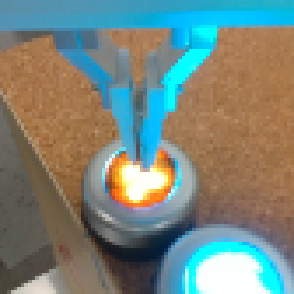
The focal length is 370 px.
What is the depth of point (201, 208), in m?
0.240
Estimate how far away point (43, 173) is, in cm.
27.8
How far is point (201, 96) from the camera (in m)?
0.309
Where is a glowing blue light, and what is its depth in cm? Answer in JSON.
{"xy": [225, 267], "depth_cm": 16.8}
